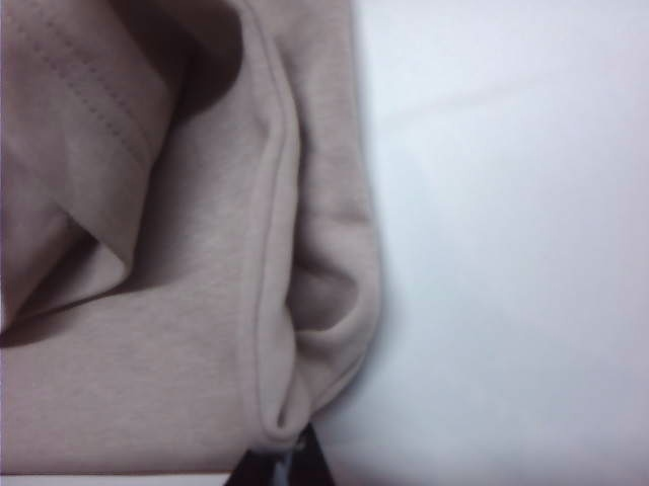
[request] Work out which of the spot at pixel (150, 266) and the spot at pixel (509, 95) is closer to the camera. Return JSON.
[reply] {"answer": "spot at pixel (509, 95)"}
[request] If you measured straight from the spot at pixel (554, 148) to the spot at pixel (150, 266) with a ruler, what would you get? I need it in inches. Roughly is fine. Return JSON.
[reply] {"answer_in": 4}
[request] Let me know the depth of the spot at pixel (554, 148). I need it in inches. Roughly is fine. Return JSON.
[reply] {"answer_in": 4}
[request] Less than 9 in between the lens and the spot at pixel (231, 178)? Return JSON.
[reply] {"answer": true}
